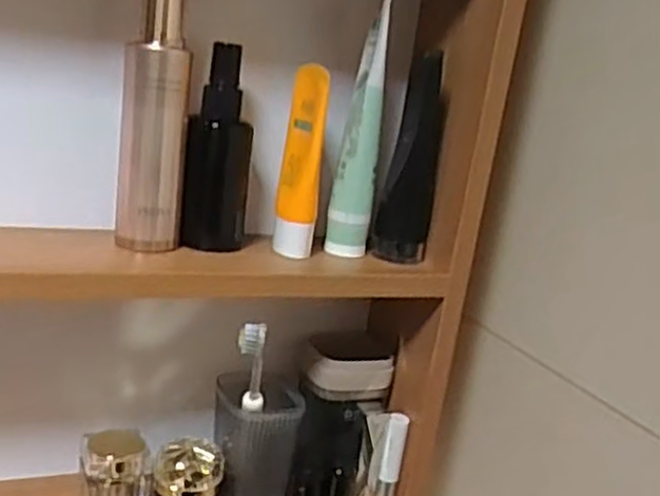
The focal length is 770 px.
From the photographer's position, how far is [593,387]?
0.539 meters

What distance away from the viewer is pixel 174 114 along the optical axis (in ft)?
1.611

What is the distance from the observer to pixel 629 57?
52.7 cm

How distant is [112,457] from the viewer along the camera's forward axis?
52.2 cm

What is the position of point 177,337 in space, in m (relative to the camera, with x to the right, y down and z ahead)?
(-0.116, 0.069, 0.584)

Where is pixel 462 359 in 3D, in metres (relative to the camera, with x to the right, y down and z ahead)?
(0.113, 0.096, 0.664)

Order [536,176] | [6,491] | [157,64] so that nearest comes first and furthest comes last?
1. [157,64]
2. [6,491]
3. [536,176]

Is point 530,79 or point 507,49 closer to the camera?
point 507,49

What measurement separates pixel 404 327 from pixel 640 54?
250 mm

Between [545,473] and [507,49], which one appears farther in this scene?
[545,473]

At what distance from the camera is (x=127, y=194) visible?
0.494m

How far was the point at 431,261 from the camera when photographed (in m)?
0.567

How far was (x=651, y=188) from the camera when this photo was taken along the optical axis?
510mm

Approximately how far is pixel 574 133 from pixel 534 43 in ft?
0.270

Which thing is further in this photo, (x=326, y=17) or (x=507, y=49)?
(x=326, y=17)

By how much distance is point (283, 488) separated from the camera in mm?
569

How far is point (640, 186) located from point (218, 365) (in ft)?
1.080

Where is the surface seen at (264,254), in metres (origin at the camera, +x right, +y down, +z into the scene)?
(-0.046, 0.006, 0.541)

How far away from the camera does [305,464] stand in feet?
1.902

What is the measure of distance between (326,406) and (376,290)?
109 millimetres

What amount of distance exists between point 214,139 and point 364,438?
0.250 m

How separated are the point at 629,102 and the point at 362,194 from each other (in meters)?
0.187

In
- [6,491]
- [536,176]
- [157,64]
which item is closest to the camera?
[157,64]
